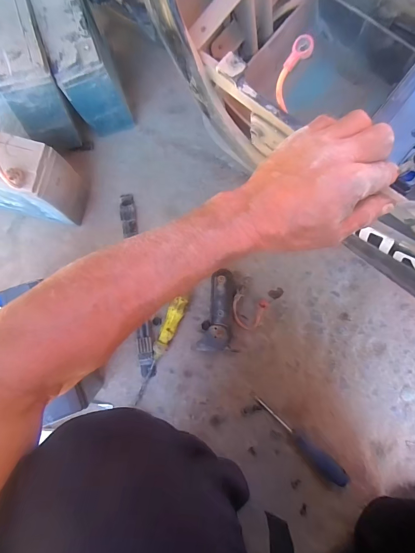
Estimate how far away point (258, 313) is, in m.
0.524
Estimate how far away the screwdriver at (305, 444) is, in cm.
50.0
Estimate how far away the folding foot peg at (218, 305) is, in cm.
53.1
